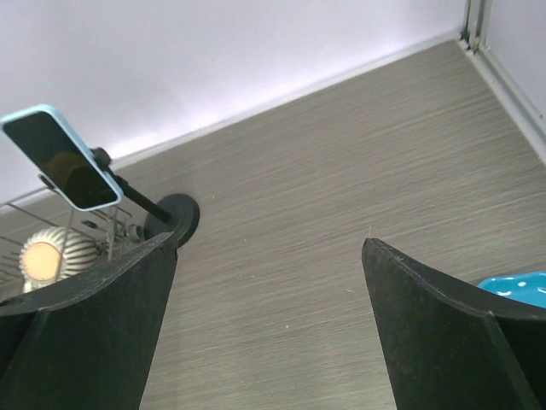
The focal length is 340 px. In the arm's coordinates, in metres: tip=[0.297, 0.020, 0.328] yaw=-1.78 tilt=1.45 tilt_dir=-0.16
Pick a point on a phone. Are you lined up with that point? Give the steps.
Phone: pixel (38, 130)
Where the gripper would land if lowered straight down: (371, 350)
Gap right in the image ≈ -0.302 m
Gap up in the image ≈ 0.209 m
Image right, in the arm's axes = (cos(yaw), sin(yaw)) = (cos(-1.78), sin(-1.78)) = (-0.208, -0.978)
Image up, in the arm's axes = (-sin(yaw), cos(yaw)) = (0.978, -0.208)
Move = gap right × image right + gap up × image up = -0.302 × (-0.208, -0.978) + 0.209 × (0.978, -0.208) = (0.267, 0.252) m
Target = tip + move = (0.297, 0.020) + (0.267, 0.252) = (0.564, 0.272) m
Length of the move = √(0.267² + 0.252²) = 0.367 m
Lined up (within 0.02 m)? 0.367 ≥ 0.02, so no
